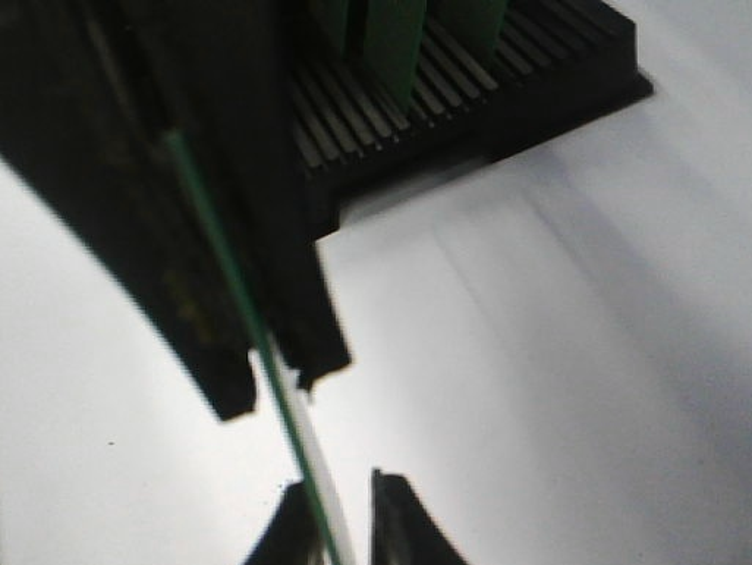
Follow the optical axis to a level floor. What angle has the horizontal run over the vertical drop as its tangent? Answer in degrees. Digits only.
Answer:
37
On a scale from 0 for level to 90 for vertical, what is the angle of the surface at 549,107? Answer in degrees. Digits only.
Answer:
77
